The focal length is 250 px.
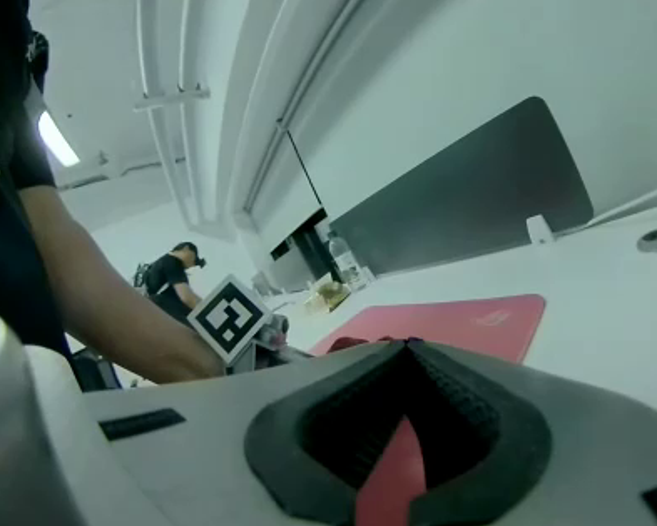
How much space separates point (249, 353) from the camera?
9.81 inches

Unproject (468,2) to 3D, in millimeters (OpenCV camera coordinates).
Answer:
(330, -708, 387)

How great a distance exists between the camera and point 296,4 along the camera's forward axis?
0.69 meters

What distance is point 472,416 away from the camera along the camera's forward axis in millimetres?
66

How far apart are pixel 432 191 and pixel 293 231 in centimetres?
172.7

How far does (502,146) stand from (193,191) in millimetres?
2830

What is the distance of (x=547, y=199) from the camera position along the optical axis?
310 mm

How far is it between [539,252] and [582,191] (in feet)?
0.43

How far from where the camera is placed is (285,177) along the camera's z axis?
182.6 cm

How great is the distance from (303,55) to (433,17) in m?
0.71

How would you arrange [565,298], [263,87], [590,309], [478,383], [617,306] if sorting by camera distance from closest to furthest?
[478,383] → [617,306] → [590,309] → [565,298] → [263,87]

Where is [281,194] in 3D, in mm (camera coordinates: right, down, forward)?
(-383, -526, 2009)

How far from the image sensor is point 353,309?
0.69 m

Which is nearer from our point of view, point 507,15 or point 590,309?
point 590,309

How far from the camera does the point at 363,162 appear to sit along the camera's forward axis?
1.06 metres

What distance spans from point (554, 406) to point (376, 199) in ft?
2.18

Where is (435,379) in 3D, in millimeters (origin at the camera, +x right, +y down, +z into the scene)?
(37, 45, 87)

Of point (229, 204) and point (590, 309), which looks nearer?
point (590, 309)

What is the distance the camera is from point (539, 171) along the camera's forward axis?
299 mm

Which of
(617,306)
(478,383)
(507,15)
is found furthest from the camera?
(507,15)

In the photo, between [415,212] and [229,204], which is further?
[229,204]

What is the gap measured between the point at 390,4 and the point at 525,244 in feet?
2.96

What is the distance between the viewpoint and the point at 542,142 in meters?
0.27
